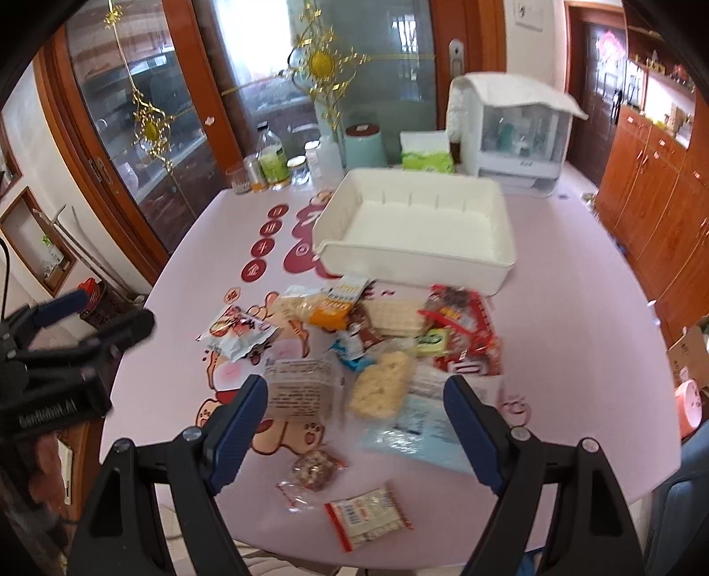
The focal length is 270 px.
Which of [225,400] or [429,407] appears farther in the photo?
[225,400]

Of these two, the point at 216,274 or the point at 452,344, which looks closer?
the point at 452,344

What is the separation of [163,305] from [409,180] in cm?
59.1

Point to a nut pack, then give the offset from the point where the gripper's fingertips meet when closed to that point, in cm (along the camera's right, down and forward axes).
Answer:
(315, 470), offset (-4.6, 14.7, 13.1)

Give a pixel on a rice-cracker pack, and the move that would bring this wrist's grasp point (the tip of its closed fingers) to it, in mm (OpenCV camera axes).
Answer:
[381, 390], offset (28, 57, 158)

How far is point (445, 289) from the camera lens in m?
0.390

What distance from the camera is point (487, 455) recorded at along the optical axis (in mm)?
71

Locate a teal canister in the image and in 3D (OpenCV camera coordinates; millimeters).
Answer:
(366, 149), at (26, -373, 572)

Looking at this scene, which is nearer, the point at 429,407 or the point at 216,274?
the point at 429,407

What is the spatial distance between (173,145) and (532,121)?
3.443 ft

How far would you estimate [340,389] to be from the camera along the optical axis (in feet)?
1.064

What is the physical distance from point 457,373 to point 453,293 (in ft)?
0.385

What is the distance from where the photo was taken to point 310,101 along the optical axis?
0.561 m

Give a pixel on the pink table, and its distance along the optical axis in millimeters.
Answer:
(554, 355), 316 millimeters

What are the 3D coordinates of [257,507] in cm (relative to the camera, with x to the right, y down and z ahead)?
(-12.4, 25.6, 25.7)

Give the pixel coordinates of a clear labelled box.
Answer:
(301, 395)

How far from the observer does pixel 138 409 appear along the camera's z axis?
0.351 meters

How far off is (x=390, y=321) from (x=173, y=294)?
18.77 inches

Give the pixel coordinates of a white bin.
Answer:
(412, 270)

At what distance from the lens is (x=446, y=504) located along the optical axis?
23.6 cm

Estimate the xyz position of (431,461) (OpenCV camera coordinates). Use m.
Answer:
(0.085, 0.174, 0.257)

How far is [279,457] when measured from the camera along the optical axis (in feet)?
0.975

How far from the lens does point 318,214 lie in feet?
1.894
